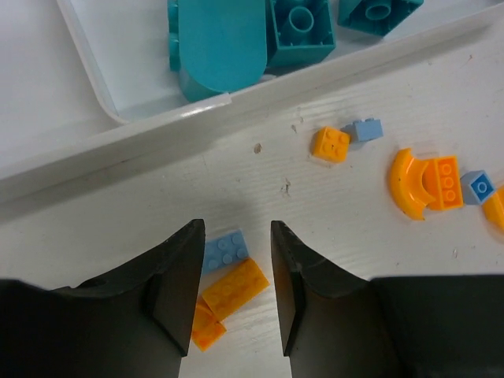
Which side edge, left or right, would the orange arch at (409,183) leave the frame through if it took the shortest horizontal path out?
Right.
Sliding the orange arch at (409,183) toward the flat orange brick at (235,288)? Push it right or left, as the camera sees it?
Left.
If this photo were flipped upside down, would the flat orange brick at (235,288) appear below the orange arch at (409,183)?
No.
